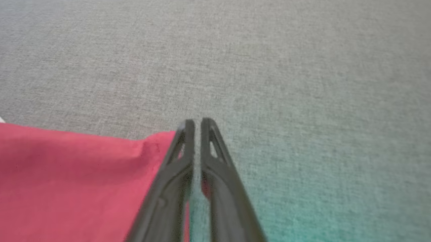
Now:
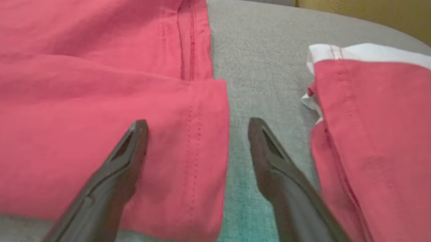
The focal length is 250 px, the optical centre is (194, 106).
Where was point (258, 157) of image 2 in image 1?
on the gripper
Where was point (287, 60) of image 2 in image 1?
out of view
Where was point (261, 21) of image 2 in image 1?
[423, 6]
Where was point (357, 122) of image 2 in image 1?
out of view
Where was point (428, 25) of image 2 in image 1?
out of view
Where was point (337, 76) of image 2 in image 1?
out of view
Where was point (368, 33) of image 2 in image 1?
out of view
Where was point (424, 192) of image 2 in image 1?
out of view
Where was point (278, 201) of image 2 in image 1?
on the gripper
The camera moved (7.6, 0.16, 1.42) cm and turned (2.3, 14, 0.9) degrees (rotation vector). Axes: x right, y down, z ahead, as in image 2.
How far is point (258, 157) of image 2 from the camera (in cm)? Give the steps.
In image 1: it moves with the camera, so can't triangulate
Estimated depth ≈ 8.9 cm
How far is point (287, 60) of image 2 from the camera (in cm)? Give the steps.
In image 1: out of view, so can't triangulate
Estimated depth ≈ 19.0 cm
